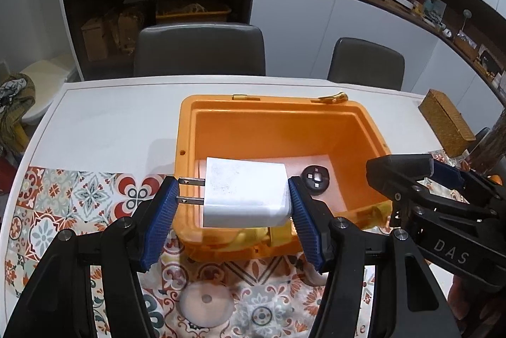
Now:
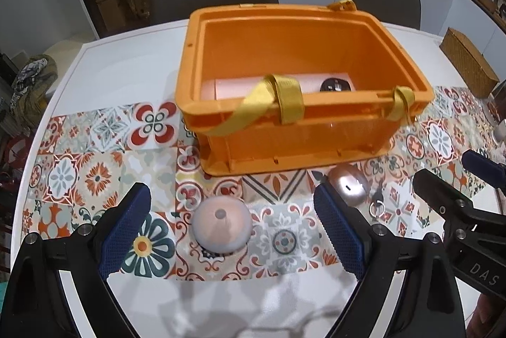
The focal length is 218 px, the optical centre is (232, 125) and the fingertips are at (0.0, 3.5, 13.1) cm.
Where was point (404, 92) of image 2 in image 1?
[381, 208]
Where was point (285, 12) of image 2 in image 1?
[278, 105]
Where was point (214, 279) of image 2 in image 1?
out of view
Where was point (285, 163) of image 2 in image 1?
[264, 252]
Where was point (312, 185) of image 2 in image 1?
[287, 268]
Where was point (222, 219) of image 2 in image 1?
[208, 303]
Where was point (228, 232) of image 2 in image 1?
[214, 313]
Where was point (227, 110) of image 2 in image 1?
[224, 242]
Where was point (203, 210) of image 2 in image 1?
[189, 292]
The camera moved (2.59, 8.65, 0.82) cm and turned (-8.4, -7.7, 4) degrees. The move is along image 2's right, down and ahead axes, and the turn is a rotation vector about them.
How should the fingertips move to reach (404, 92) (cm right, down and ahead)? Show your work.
In image 1: (381, 208)
Lens distortion: too large to triangulate
Estimated depth ≈ 16.4 cm
Right of the camera ≈ 17.0 cm
Down from the camera ≈ -3.3 cm
Offset = (right, down, depth) − fingertips = (17.0, -3.3, 16.4) − (0.0, 3.5, 13.1) = (17.0, -6.8, 3.3) cm
Would the fingertips close on that exact spot? no
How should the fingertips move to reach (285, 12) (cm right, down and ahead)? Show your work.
In image 1: (278, 105)
Lens distortion: too large to triangulate
Estimated depth ≈ 28.0 cm
Right of the camera ≈ 7.8 cm
Down from the camera ≈ -16.4 cm
Offset = (right, down, depth) − fingertips = (7.8, -16.4, 28.0) − (0.0, 3.5, 13.1) = (7.8, -19.9, 14.9) cm
Would the fingertips close on that exact spot? no
